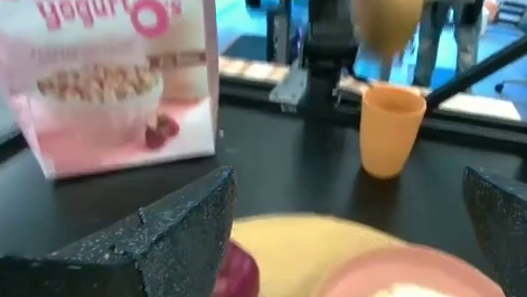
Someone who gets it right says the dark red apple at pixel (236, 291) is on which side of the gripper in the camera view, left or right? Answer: Left
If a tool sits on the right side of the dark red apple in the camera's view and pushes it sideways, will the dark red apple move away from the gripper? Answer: Yes
